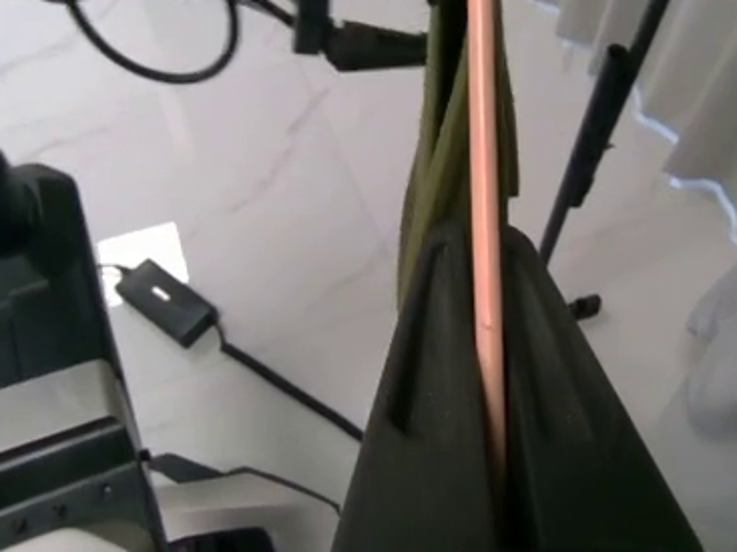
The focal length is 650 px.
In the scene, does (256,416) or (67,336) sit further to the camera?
(256,416)

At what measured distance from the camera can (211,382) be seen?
1.32m

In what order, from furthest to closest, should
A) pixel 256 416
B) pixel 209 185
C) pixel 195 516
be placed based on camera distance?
pixel 209 185, pixel 256 416, pixel 195 516

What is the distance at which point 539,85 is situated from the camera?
1.74 m

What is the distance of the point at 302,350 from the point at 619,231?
0.79 meters

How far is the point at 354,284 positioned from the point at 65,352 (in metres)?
0.93

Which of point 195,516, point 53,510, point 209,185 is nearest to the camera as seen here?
point 53,510

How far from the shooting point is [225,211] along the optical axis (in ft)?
5.02

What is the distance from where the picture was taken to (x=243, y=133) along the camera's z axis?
1652 mm

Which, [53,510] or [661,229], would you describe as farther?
[661,229]

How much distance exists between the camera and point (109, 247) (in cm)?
147.3

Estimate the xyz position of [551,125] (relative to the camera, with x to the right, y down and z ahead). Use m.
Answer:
(0.485, -0.399, 1.668)

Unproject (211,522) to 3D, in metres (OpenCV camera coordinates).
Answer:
(-0.221, 0.352, 0.952)

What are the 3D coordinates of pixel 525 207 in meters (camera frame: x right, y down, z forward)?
(0.374, -0.163, 1.512)

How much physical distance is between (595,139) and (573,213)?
71.1cm

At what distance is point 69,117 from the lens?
1.67 meters

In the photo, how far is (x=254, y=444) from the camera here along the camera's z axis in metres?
1.25

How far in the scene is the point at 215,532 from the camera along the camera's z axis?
3.133ft

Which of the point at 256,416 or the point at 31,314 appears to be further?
the point at 256,416

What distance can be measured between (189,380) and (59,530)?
0.86 meters

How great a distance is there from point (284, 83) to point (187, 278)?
62.8 centimetres

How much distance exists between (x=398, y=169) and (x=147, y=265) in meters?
0.62

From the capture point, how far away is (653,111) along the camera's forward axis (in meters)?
1.65
